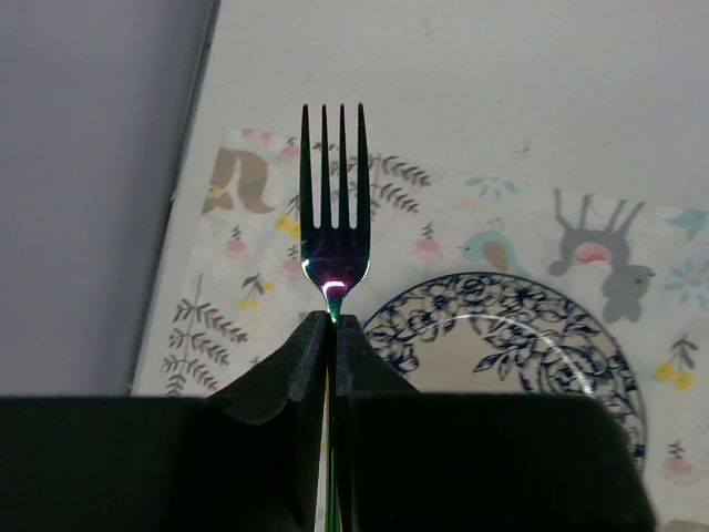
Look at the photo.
Say the depth of point column 212, row 368.
[A] 49.0 inches
[B] 7.8 inches
[C] 14.4 inches
[D] 26.6 inches

C

How far is point column 242, row 292 away from point column 212, row 368?
[A] 5.0 inches
[B] 9.0 inches
[C] 2.7 inches
[D] 1.5 inches

C

Report the depth value at point column 444, row 18.
[A] 7.8 inches
[B] 4.3 inches
[C] 14.1 inches

C

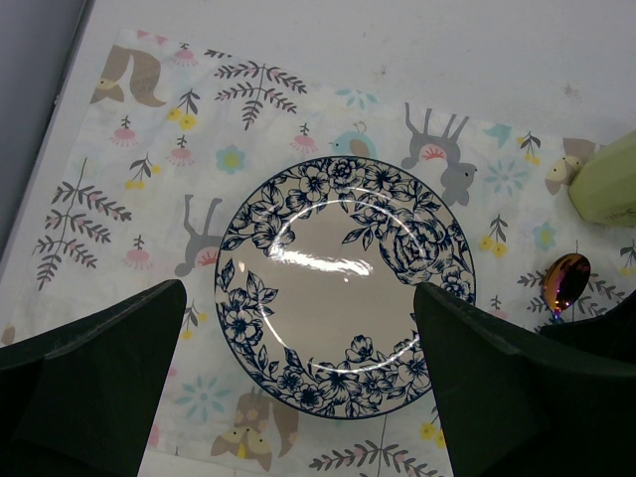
Say the depth of point column 48, row 449.
[A] 2.9 inches
[B] 1.8 inches

A

How far is point column 57, row 354 away from point column 117, row 352?
[A] 0.9 inches
[B] 3.3 inches
[C] 1.7 inches

A

Report the depth value at point column 287, row 419.
[A] 45.9 inches
[B] 19.2 inches
[C] 29.7 inches
[D] 12.4 inches

D

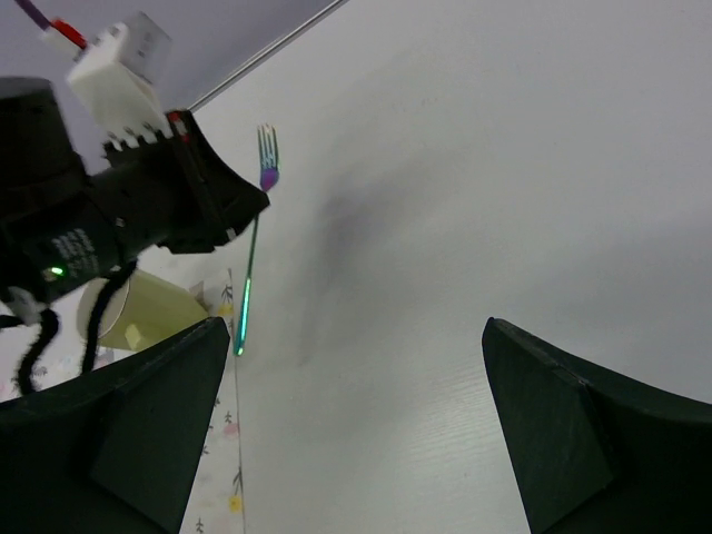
Say the depth of point column 511, row 116.
[A] 15.3 inches
[B] 1.9 inches
[C] 3.7 inches
[D] 7.6 inches

A

How far is point column 85, row 268 away from point column 131, row 225?
[A] 2.1 inches
[B] 1.5 inches

B

Report the depth value at point column 147, row 72.
[A] 6.1 inches
[B] 10.6 inches
[C] 3.4 inches
[D] 18.7 inches

B

